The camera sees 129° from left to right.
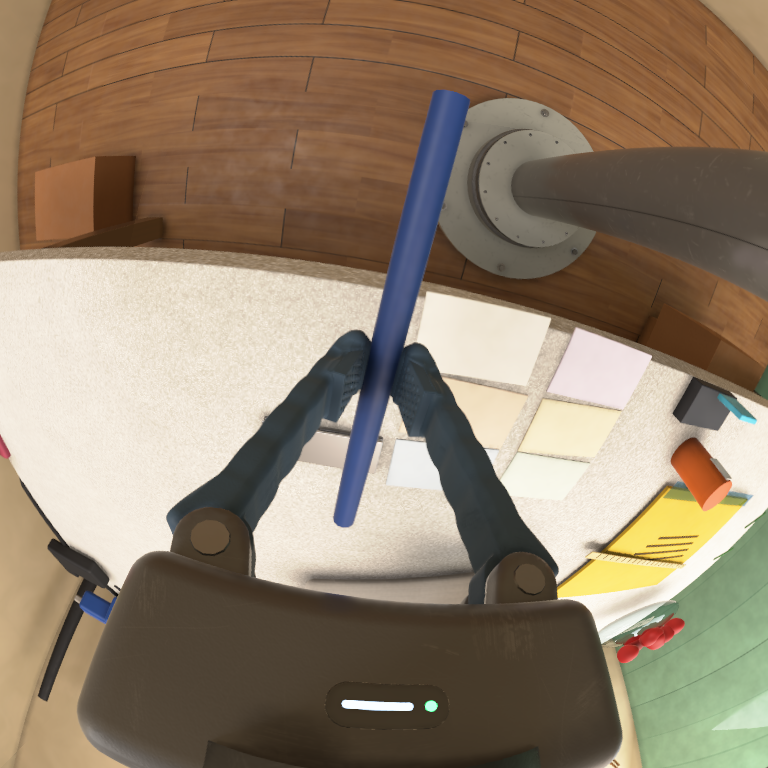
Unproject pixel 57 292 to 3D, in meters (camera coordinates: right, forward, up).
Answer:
(-0.398, 0.268, 0.112)

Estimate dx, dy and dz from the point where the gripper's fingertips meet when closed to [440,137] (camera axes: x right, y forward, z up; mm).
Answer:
(24, -68, 86)

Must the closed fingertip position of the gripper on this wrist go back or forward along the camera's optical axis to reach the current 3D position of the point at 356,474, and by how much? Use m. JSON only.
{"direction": "forward", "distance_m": 0.022}

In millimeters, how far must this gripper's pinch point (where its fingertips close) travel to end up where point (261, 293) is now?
164

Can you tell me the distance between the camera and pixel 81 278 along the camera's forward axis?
26.2 centimetres

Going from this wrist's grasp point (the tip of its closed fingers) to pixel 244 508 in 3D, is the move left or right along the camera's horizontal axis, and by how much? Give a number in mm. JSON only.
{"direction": "left", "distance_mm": 34}

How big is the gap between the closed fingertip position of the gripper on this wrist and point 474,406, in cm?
18.7

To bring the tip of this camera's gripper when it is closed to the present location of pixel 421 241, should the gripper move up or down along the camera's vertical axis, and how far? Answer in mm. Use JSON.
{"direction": "up", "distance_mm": 48}

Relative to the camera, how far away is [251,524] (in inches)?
3.37

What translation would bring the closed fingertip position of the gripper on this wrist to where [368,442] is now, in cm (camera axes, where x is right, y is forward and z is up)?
(-0.7, 0.9, -4.3)

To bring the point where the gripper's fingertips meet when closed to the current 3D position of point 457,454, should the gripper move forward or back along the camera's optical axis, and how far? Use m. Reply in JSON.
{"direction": "back", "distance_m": 0.062}

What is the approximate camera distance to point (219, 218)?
34.37 inches

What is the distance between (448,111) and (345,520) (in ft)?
0.790

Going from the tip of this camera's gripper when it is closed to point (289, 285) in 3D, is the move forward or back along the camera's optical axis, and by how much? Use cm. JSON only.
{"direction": "forward", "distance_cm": 10.0}

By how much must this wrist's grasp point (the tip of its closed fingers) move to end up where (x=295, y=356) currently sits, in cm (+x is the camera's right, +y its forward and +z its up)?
(-8.2, 13.6, 1.6)

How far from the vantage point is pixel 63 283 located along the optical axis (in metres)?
0.263

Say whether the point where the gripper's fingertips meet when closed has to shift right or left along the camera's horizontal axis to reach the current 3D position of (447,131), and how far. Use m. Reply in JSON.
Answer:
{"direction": "right", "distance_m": 0.026}

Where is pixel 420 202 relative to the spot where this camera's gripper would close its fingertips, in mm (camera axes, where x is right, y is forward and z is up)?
(16, -54, 62)
